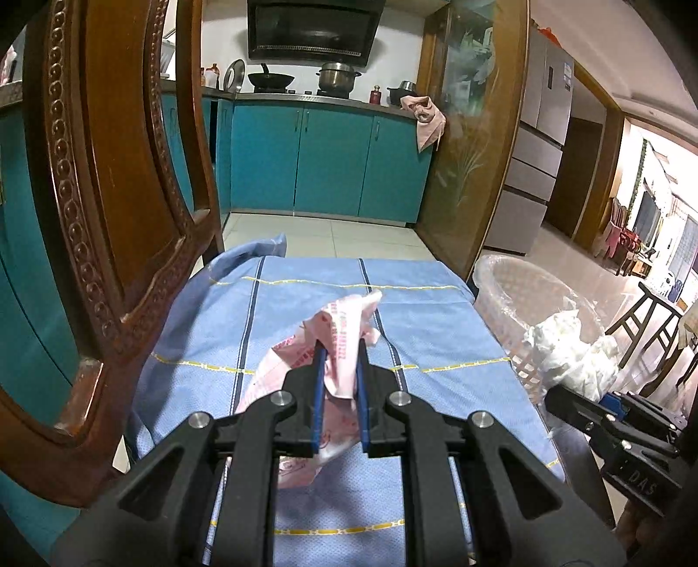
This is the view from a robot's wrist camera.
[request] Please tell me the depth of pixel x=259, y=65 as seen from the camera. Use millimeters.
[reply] approx. 1457 mm
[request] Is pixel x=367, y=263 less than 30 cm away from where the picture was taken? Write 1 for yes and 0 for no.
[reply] 0
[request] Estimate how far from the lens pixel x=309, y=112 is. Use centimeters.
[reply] approx. 133.5 cm
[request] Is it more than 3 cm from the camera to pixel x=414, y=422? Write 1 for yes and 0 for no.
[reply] 1
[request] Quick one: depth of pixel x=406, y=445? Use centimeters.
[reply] approx. 6.2 cm
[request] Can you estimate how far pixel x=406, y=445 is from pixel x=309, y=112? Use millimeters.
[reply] approx. 1646 mm
